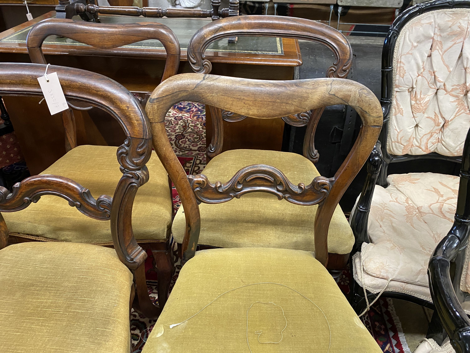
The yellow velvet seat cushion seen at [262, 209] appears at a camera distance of 1.071m.
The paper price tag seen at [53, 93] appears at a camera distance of 0.794m.
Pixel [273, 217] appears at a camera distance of 1.057m.
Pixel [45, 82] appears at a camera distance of 0.785m.
